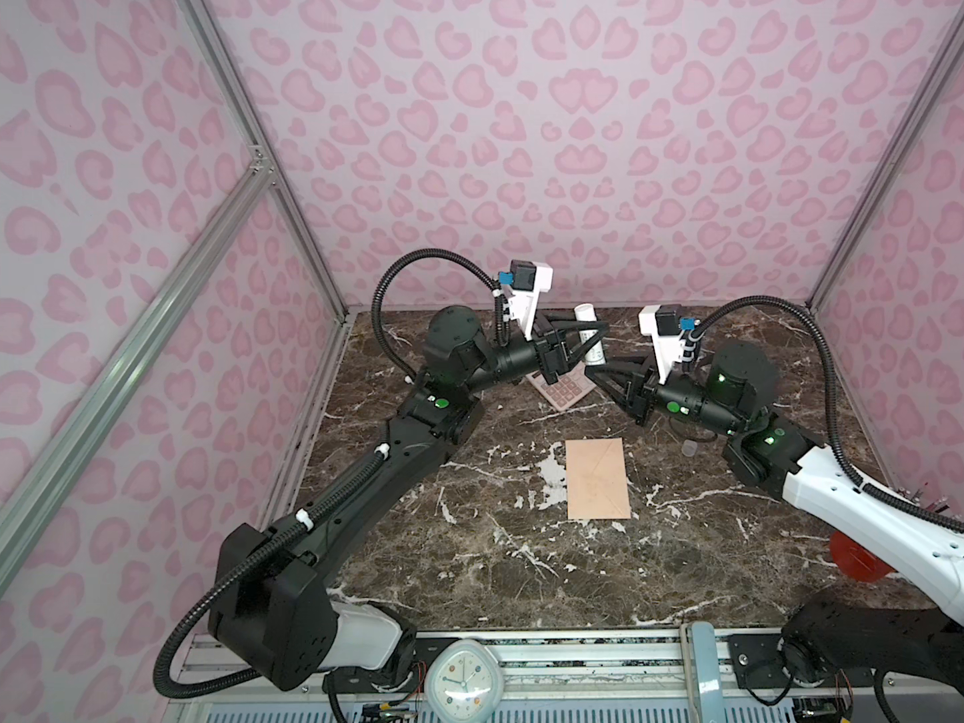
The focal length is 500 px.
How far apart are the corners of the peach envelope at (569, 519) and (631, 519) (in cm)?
11.1
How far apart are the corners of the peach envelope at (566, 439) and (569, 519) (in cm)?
15.7
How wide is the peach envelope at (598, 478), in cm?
11.6
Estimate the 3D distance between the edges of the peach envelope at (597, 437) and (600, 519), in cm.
16.2
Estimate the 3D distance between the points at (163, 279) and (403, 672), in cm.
65.2
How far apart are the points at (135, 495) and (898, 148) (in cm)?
136.7
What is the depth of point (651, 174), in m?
1.008
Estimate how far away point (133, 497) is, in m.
0.672
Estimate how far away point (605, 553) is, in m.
0.858
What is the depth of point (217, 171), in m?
0.848
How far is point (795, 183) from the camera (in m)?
1.023
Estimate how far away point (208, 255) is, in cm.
76.5
